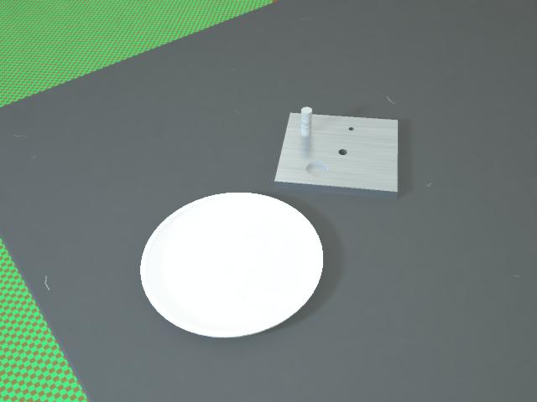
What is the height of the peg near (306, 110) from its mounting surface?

1.0 inches

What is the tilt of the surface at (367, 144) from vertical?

90°

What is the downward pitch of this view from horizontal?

45°

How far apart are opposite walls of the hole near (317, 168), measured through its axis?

0.7 inches

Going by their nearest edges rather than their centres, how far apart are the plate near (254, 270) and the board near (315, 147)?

0.8 inches

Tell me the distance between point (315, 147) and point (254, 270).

5.4 inches

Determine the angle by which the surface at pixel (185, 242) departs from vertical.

90°

